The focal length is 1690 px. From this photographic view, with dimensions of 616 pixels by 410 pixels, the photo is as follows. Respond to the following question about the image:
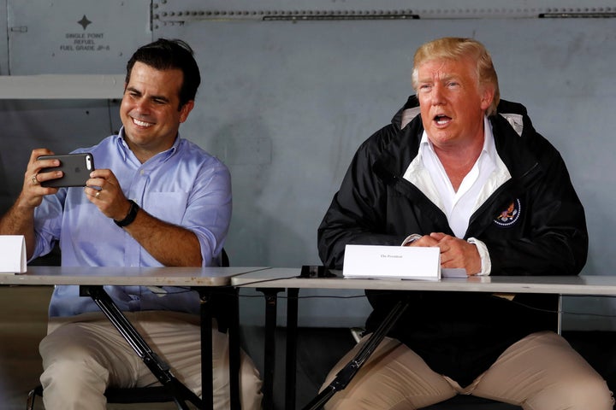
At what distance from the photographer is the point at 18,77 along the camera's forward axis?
959 cm

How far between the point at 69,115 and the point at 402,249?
227 inches

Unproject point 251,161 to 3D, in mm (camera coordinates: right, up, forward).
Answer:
(-320, 248, 9500)

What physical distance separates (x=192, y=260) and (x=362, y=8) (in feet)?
11.4

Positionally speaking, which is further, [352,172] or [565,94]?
[565,94]

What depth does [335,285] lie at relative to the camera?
4.64m

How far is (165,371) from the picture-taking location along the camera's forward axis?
535 cm

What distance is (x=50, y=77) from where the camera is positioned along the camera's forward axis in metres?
9.69

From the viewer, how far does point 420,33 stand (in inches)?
366

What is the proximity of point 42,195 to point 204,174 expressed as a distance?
1.03 m

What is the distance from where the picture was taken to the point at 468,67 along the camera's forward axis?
6.41 meters

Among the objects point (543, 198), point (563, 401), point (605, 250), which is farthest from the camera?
point (605, 250)

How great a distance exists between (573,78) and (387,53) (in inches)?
40.5

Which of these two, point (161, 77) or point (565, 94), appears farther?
point (565, 94)

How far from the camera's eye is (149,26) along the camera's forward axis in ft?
31.8

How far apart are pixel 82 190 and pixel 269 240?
2971mm

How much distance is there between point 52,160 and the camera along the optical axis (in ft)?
18.5

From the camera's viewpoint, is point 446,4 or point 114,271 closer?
point 114,271

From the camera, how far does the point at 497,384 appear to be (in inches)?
216

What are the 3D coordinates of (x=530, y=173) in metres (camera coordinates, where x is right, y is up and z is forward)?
(0.80, 0.11, 6.10)

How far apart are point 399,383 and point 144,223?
1.14 m

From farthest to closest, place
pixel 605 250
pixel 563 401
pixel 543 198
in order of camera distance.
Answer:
1. pixel 605 250
2. pixel 543 198
3. pixel 563 401

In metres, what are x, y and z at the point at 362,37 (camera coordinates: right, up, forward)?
(0.30, 0.93, 9.37)
